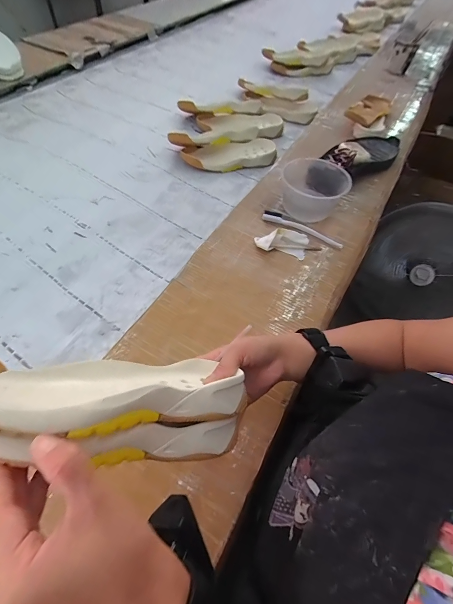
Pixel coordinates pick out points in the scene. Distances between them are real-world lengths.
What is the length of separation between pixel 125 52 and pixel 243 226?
1104mm

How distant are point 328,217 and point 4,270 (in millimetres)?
642

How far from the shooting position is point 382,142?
812 mm

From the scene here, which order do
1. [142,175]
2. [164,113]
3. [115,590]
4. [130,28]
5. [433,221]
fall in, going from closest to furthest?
[115,590] → [142,175] → [164,113] → [433,221] → [130,28]

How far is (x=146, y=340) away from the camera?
45.8cm

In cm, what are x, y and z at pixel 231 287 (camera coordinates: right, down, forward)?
(0.9, -2.6, 52.5)

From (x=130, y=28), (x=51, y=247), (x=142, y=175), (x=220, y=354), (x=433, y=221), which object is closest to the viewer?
(x=220, y=354)

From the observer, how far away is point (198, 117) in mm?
871

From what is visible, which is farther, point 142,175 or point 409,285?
point 409,285

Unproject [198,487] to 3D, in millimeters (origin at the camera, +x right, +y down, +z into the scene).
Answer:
(-33, 216, 349)

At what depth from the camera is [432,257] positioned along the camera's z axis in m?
1.084

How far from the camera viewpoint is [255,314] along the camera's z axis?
19.53 inches

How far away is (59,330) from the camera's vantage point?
496mm

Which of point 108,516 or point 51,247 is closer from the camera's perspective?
point 108,516

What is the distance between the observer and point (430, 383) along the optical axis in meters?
0.247

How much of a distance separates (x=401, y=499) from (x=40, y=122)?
114.7 centimetres

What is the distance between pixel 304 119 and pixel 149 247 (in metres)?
0.711

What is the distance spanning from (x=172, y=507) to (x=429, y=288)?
117.1 centimetres

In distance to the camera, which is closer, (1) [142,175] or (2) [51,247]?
(2) [51,247]

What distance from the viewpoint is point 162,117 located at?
921mm

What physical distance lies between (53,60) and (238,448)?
1300mm

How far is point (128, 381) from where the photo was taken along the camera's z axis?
273 mm

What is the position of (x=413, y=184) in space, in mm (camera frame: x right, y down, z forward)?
(682, -430, 1096)
